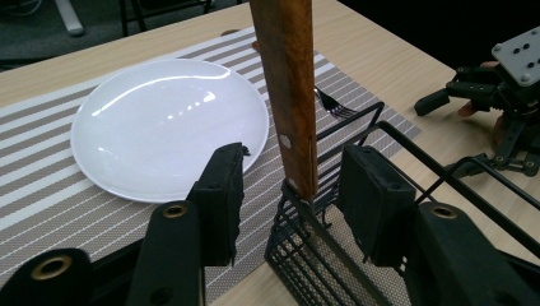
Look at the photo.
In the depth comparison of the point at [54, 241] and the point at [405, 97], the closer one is the point at [54, 241].
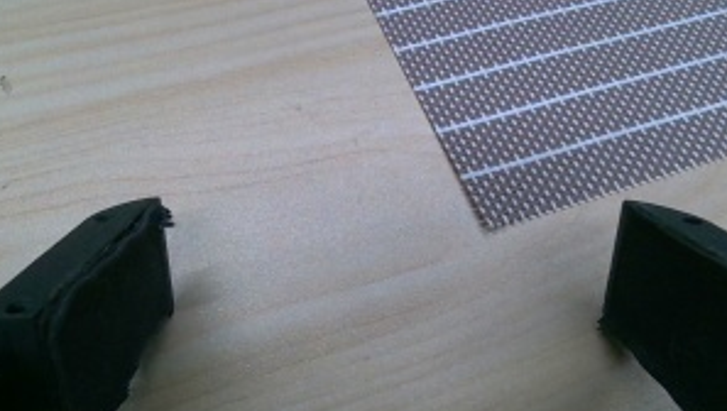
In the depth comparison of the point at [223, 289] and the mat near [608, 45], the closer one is the point at [223, 289].
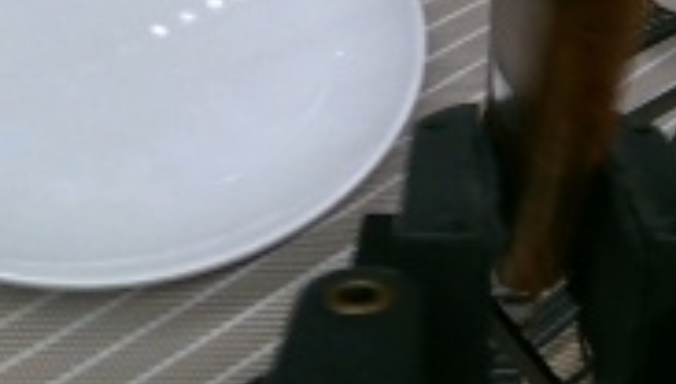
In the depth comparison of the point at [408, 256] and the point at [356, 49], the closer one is the point at [408, 256].
